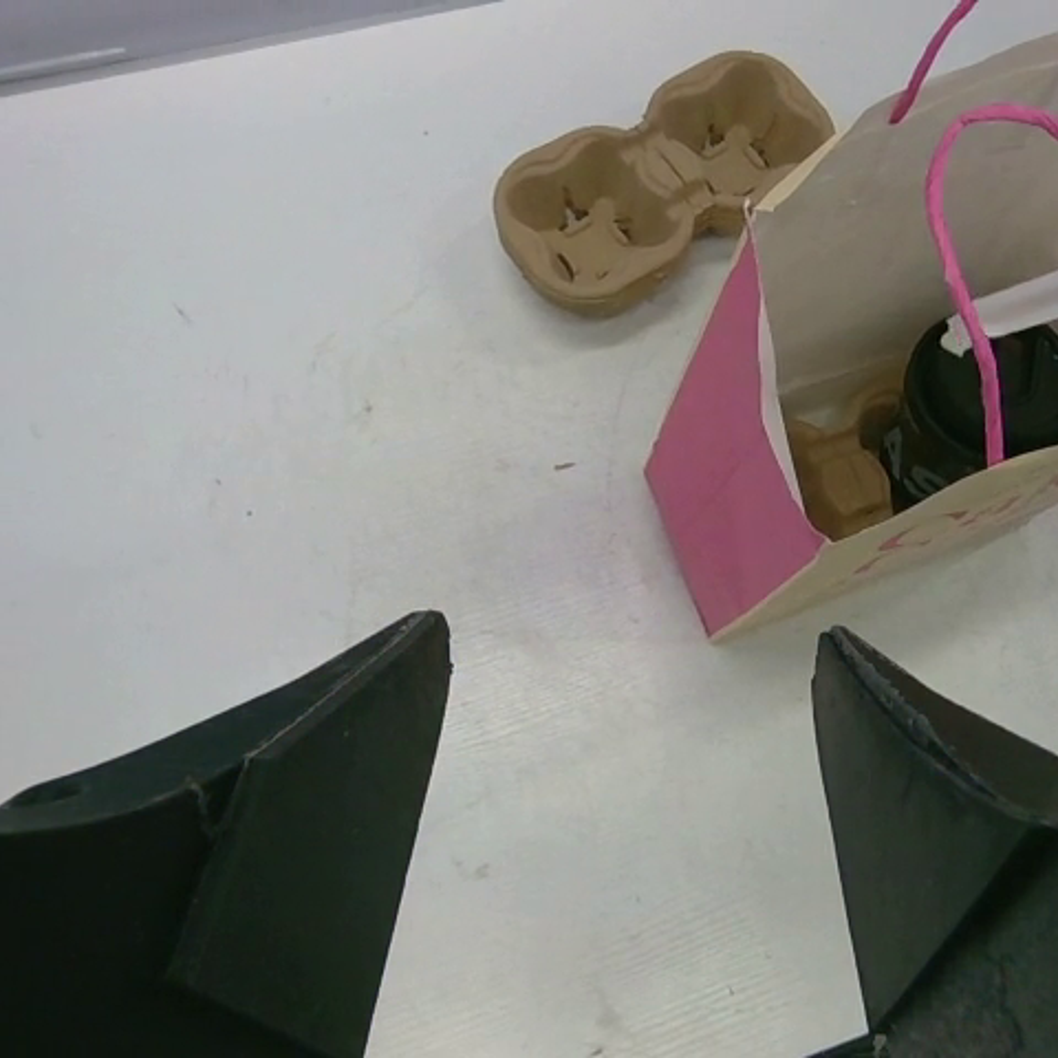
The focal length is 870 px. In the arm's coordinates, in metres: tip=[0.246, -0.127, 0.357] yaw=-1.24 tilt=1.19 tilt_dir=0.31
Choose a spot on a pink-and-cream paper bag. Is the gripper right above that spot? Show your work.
Pink-and-cream paper bag: pixel (829, 296)
Going straight down, the gripper lands at: (608, 758)
Offset right in the picture ≈ 0.092 m
Offset up in the picture ≈ 0.198 m
Picture right, in the arm's axes = (cos(yaw), sin(yaw)) = (cos(-1.24), sin(-1.24)) = (0.325, -0.946)
Picture up, in the arm's axes = (-sin(yaw), cos(yaw)) = (0.946, 0.325)
Move = offset right × picture right + offset up × picture up = 0.092 × (0.325, -0.946) + 0.198 × (0.946, 0.325) = (0.217, -0.023) m
New position = tip + move = (0.246, -0.127) + (0.217, -0.023) = (0.463, -0.150) m
Distance to move = √(0.217² + (-0.023)²) = 0.218 m
Lined up (within 0.02 m)? 0.218 ≥ 0.02, so no
